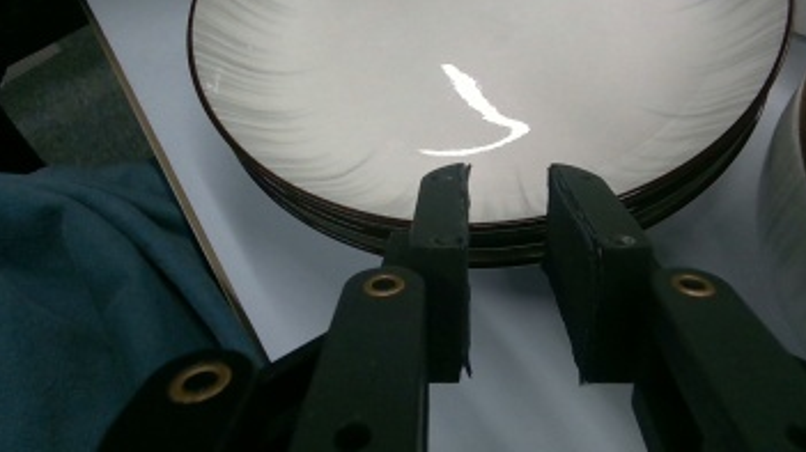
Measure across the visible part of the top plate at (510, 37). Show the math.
Physical size ~ 16.5 cm
Edges: (191, 61), (777, 61)
Size in the image = 777 - 191 = 586 px
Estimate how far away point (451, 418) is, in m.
0.13
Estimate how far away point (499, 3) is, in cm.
18.9
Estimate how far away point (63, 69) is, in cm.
120.3
